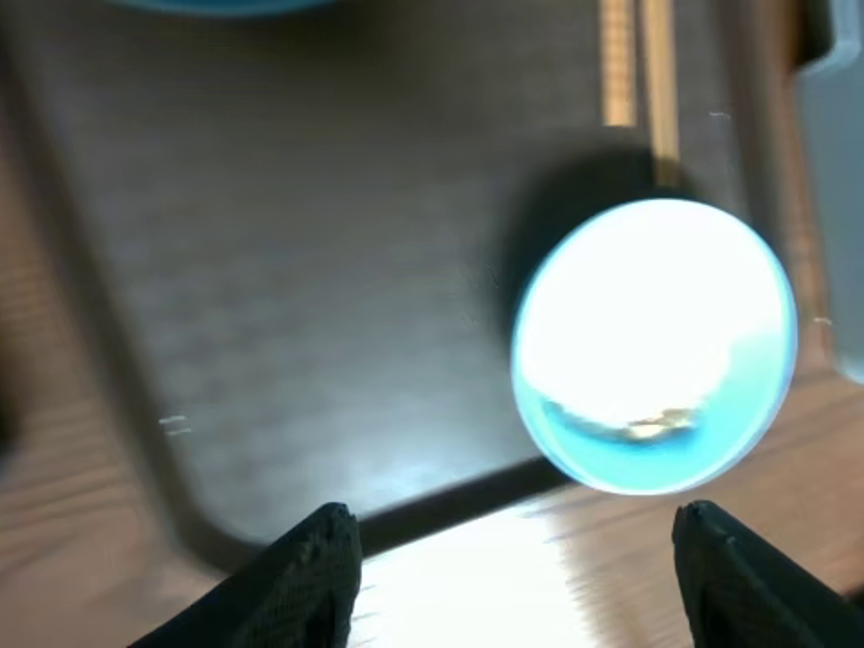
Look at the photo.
(1) Along the tool's pointing axis, how far past the tip is the pale blue bowl at (654,467)? Answer in centimeters.
Solution: 13.2
(2) Q: lateral offset of the pale blue bowl at (654,467) from the end effector's fingertips. Answer in centimeters.
Solution: 6.3 right
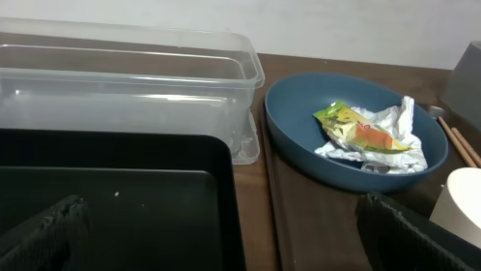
(3) Along the tool's pointing axis, how far past the tip is the small white cup? Answer in centimeters.
Solution: 10.7
(4) Q: lateral offset of the dark blue plate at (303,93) from the end effector's fingertips. Answer in centimeters.
Solution: 11.4 right
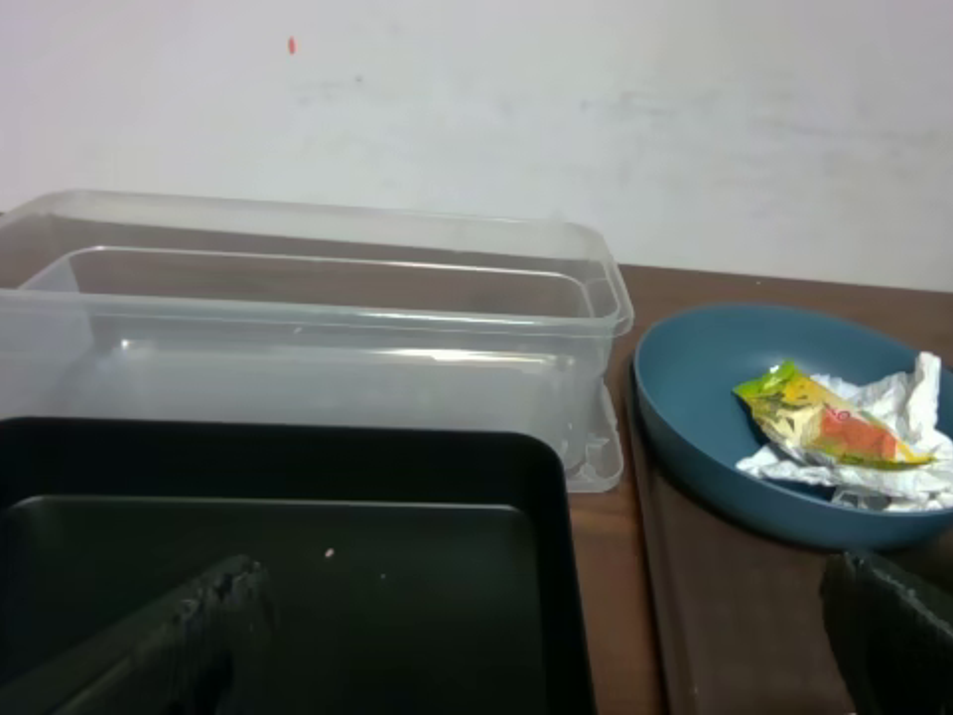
(5) Along the tool's pointing axis, how far past the tip is the dark blue plate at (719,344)? Answer in centimeters.
Solution: 32.6
(6) Q: lateral offset of the dark blue plate from the end effector's fingertips. Answer in centimeters.
Solution: 11.8 right
